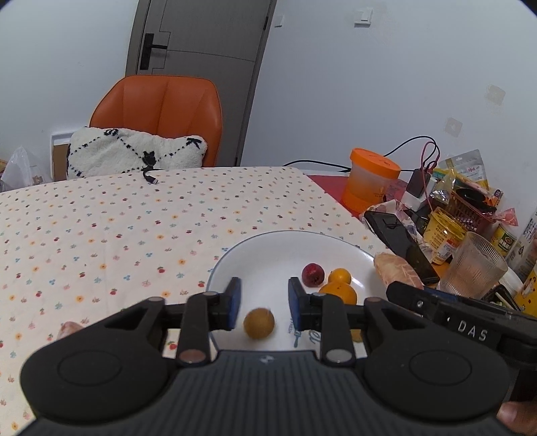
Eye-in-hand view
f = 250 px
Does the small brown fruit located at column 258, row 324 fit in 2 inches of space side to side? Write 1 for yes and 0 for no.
1
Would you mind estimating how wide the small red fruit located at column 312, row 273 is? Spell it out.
one inch
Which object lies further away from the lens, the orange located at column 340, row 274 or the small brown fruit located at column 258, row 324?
the orange
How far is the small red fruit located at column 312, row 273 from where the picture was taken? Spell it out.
ten inches
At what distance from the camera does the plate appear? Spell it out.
ten inches
